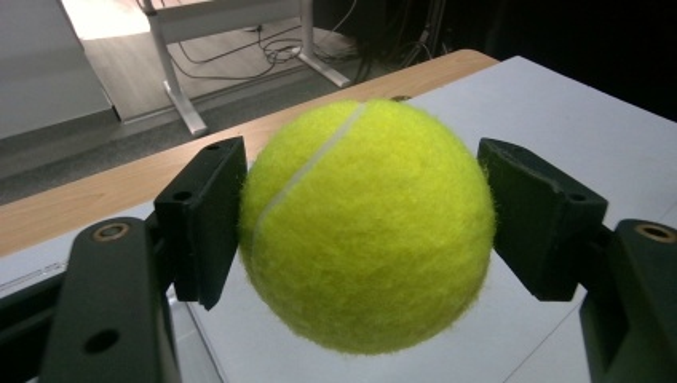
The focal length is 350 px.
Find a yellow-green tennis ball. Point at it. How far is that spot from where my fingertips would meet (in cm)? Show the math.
Where the fingertips would meet: at (353, 176), depth ≈ 10.8 cm
Yellow-green tennis ball: at (368, 225), depth ≈ 7.6 cm
Forward = object depth − fingertip depth = 7.6 − 10.8 = -3.2 cm
Right of the fingertips ≈ 0.2 cm
Down from the fingertips ≈ 1.2 cm
Straight-line distance = √(forward² + right² + down²) = √((-3.2)² + 0.2² + 1.2²) = 3.4 cm
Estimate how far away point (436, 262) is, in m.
0.079
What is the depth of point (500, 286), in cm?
28.0
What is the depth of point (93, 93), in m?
1.478
